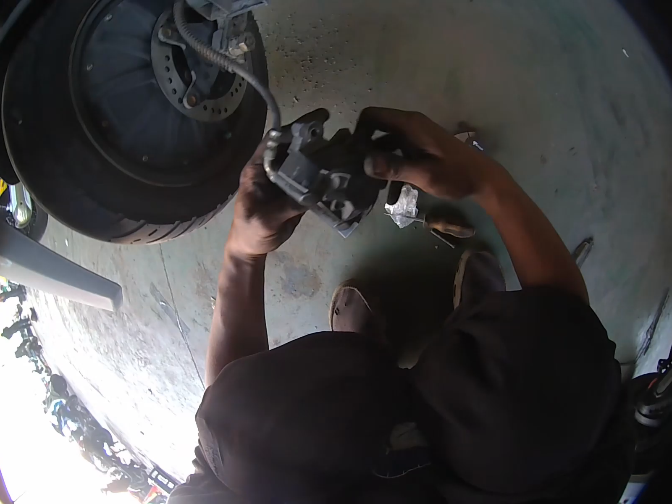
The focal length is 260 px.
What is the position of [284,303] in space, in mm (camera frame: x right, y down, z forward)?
(-114, 115, 561)

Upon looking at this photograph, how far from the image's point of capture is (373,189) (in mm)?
223

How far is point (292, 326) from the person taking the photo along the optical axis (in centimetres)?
56.9

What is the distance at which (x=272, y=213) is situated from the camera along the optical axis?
22.0 cm

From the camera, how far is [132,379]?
889 mm

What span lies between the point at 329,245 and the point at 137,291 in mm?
707

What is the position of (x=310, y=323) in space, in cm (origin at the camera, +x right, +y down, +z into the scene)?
(-5.4, 15.5, 55.3)

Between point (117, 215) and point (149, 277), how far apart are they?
2.035 ft

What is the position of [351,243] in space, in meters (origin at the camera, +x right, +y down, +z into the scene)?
(0.029, -0.017, 0.493)

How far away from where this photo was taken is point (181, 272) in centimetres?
61.0

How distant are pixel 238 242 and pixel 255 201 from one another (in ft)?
0.15

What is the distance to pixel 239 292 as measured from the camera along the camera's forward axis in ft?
0.89

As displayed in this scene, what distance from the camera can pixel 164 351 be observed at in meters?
0.73

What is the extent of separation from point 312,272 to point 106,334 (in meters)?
1.18

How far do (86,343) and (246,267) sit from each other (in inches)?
69.62

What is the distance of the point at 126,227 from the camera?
0.19m

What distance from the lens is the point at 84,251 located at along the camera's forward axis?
0.74 m
